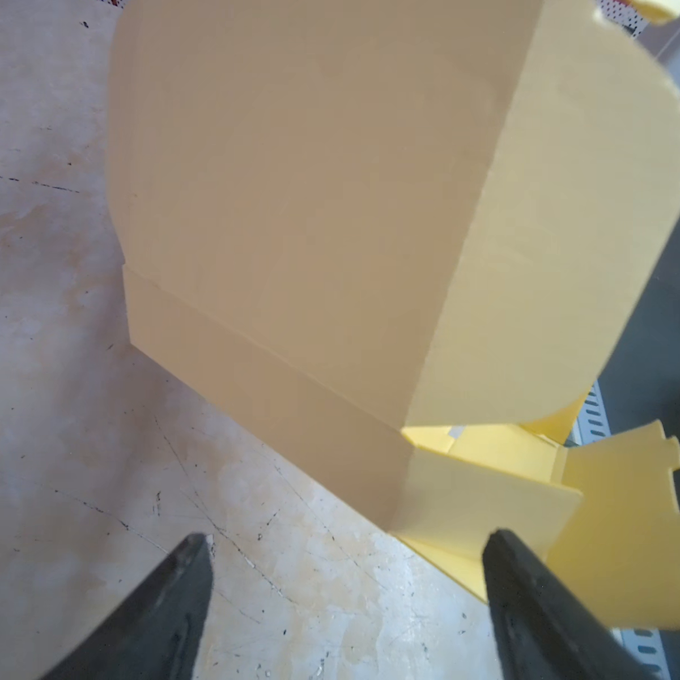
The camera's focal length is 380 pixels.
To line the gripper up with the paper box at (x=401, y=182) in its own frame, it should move 1.0 centimetres right and 7.9 centimetres up.
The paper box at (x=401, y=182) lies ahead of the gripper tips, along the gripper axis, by 1.7 centimetres.
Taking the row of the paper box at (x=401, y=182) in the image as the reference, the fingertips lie below it.
